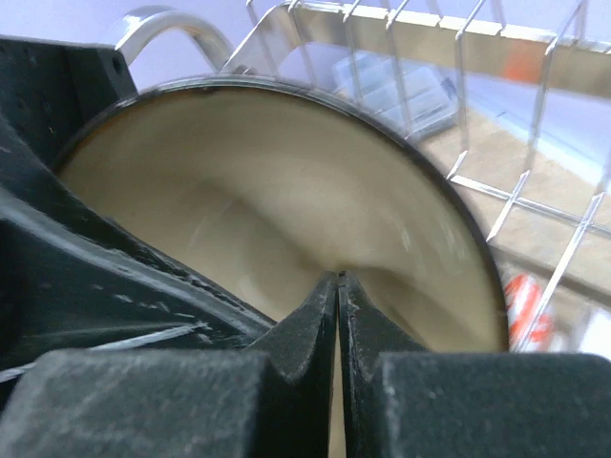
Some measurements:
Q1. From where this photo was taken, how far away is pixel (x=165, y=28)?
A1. 209 mm

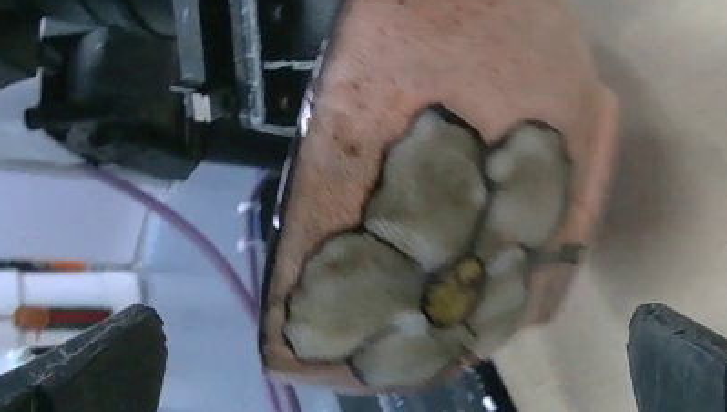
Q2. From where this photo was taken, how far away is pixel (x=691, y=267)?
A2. 230 mm

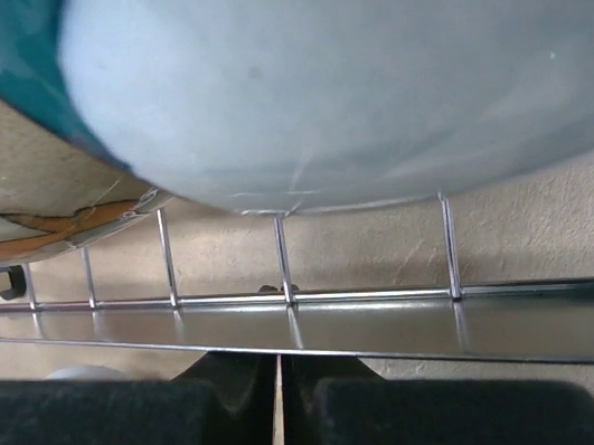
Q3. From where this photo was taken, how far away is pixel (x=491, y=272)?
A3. 137 mm

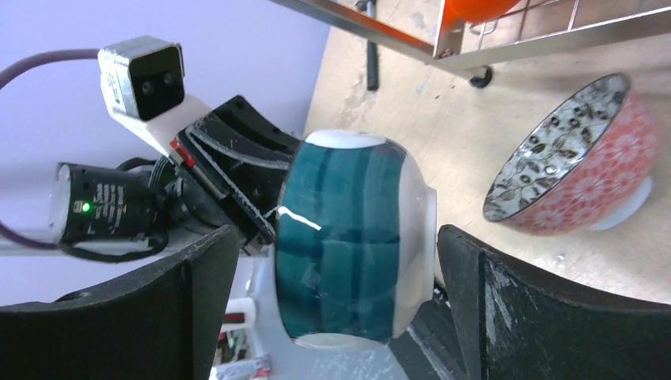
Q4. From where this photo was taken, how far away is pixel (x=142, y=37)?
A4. 215 mm

